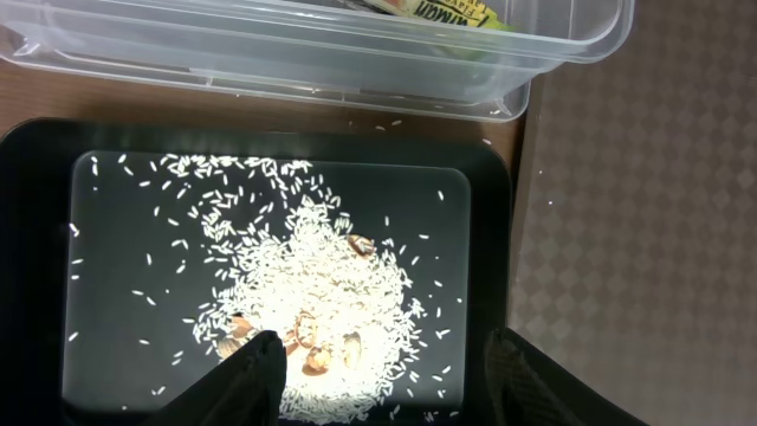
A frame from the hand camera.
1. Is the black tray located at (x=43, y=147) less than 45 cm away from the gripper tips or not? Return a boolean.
True
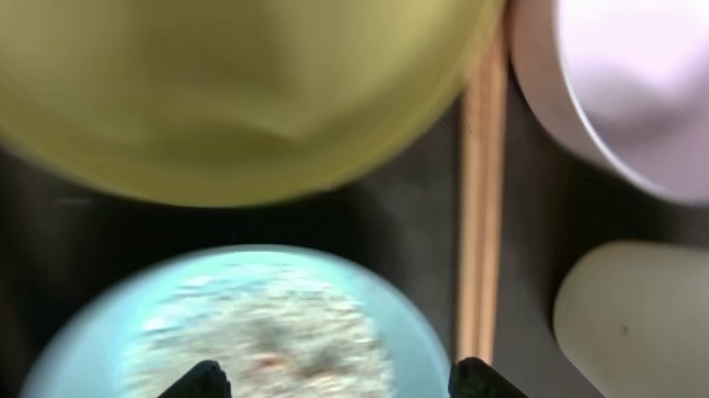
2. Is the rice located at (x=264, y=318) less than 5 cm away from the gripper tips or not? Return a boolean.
False
